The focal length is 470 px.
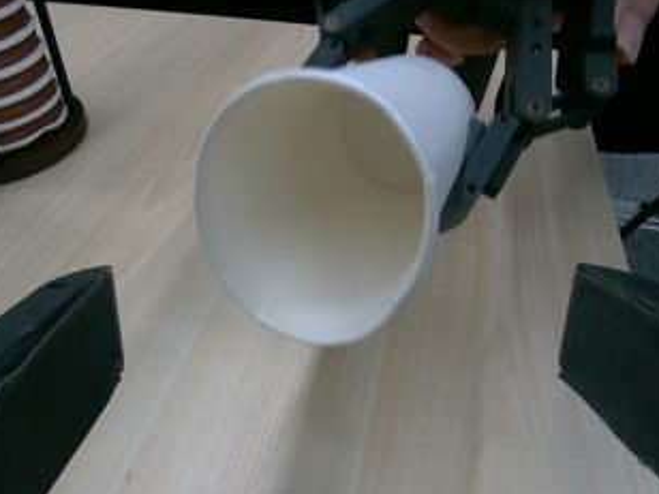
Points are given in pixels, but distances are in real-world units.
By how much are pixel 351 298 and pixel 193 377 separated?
9.4cm

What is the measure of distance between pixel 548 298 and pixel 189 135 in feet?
0.779

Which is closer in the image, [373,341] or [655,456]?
[655,456]

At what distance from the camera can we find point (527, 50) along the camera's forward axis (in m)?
0.158

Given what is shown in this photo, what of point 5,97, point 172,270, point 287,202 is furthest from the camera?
point 5,97

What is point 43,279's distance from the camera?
222 millimetres

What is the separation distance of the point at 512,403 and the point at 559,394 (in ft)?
0.066

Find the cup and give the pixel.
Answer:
(336, 191)

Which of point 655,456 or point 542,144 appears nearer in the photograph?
point 655,456

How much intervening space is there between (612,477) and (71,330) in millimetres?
185

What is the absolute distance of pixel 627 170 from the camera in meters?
1.377

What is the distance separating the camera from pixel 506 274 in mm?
233

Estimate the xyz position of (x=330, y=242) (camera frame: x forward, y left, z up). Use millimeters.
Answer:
(147, 0, 1)

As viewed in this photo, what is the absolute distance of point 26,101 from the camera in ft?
0.866

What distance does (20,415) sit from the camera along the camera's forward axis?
0.192ft

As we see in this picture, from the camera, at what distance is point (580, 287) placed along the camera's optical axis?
0.084 meters

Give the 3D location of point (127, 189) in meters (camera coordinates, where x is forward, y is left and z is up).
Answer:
(0.271, 0.121, 0.035)

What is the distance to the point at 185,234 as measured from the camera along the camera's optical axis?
246mm
